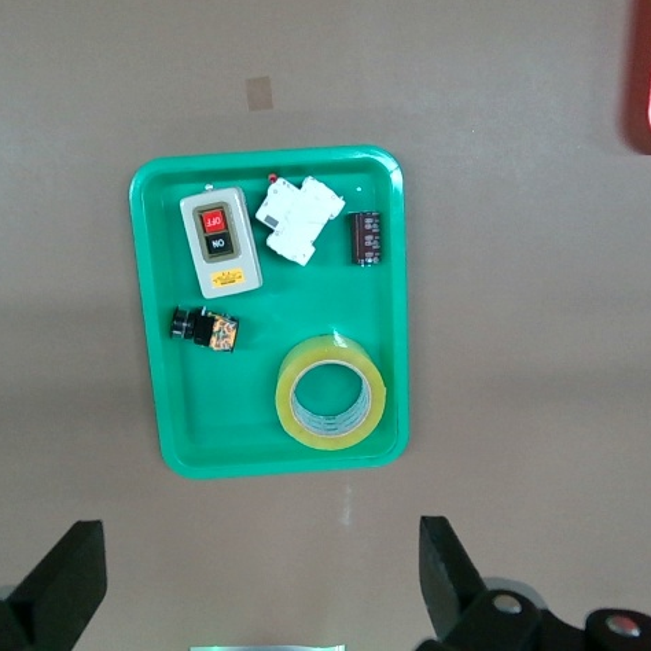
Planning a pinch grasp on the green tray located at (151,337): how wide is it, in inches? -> 10
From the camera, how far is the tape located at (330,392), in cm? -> 59
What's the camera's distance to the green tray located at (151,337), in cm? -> 53
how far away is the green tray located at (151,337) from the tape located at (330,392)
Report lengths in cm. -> 20
